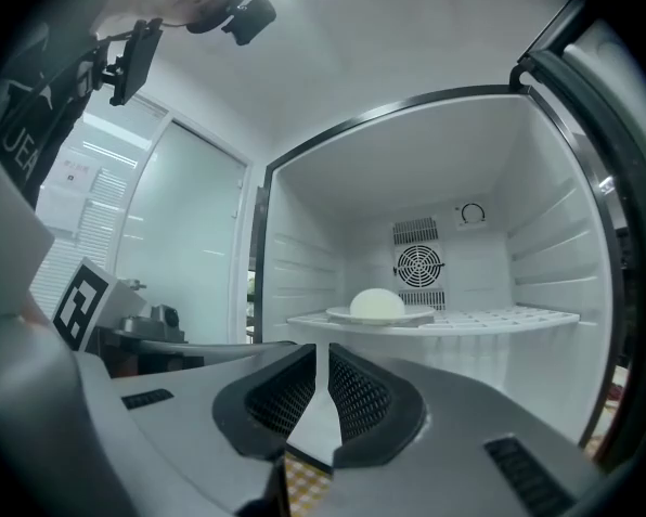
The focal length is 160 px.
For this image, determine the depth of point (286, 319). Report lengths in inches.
9.1in
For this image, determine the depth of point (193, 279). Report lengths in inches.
43.6in
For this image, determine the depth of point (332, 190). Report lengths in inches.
11.5in
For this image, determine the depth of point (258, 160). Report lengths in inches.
66.4in
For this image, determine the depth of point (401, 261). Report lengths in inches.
12.3in
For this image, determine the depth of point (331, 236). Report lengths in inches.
14.1in
